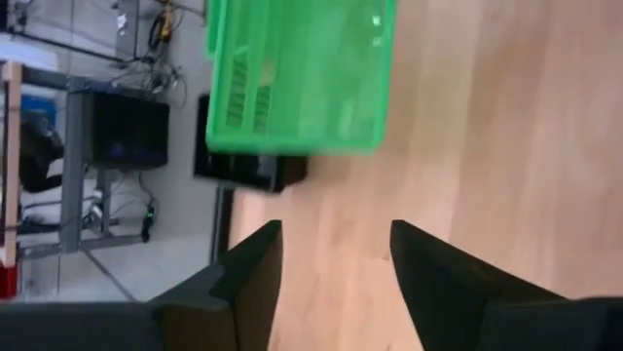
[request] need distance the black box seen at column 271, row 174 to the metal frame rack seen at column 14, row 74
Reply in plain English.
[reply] As the crow flies, the black box seen at column 271, row 174 to the metal frame rack seen at column 14, row 74 is 82.0 in.
